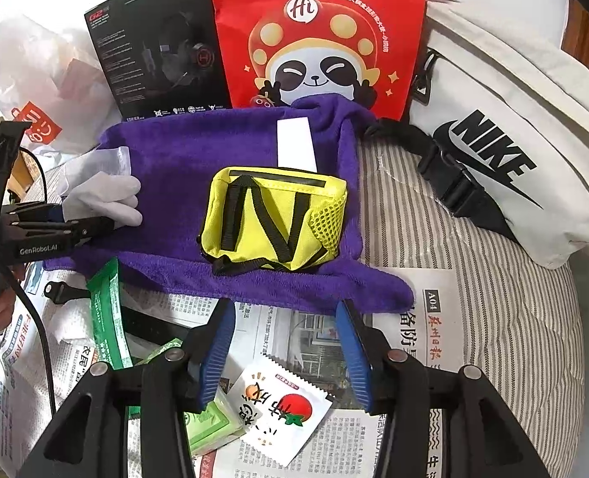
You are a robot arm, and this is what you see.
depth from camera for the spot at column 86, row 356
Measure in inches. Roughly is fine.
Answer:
6 inches
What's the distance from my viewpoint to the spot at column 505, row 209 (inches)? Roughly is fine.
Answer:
8 inches
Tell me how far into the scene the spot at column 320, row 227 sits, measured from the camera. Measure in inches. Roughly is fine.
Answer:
7 inches
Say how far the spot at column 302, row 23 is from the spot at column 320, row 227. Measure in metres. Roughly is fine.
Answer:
0.23 metres
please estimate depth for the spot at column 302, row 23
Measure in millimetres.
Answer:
210 millimetres
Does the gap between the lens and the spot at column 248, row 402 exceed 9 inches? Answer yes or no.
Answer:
No
